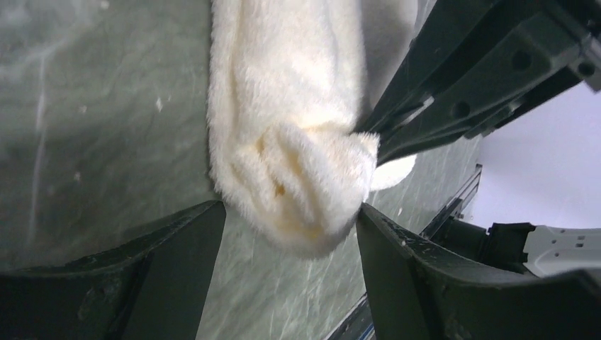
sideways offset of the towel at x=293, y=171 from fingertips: Right: 0.003 meters.
